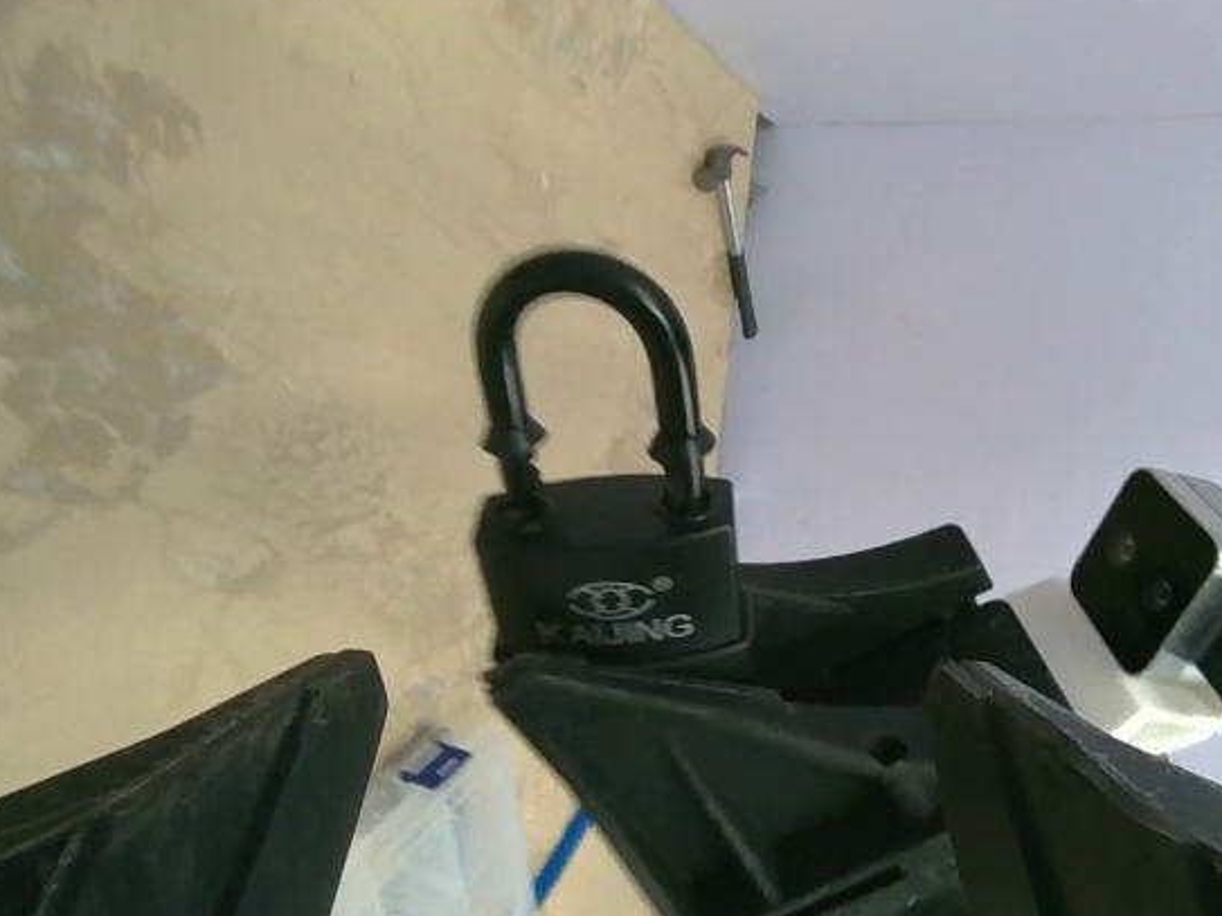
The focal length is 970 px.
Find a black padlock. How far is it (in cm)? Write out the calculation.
Pixel: (606, 550)
Opposite edges: (501, 468), (711, 444)
Span in the image = √((711 − 501)² + (468 − 444)²) = 211 px
Actual span ≈ 4.1 cm
Depth = focal length × actual span / span in the image = 970 × 4.1 / 211 = 18.8 cm
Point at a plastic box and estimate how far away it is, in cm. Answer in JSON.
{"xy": [433, 905], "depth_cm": 46.9}
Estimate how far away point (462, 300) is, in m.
0.49
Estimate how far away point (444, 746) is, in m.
0.48
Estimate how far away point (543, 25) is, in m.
0.52
